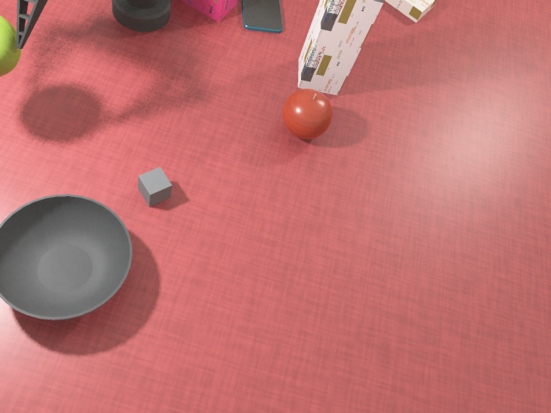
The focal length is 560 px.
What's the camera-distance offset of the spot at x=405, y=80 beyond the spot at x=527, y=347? approximately 8.4 in
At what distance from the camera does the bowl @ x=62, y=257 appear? approximately 28.1 in
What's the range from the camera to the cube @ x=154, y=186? approximately 29.9 in
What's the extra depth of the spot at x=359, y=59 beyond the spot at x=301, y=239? approximately 8.3 in
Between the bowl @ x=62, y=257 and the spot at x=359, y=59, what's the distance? approximately 24.4 in
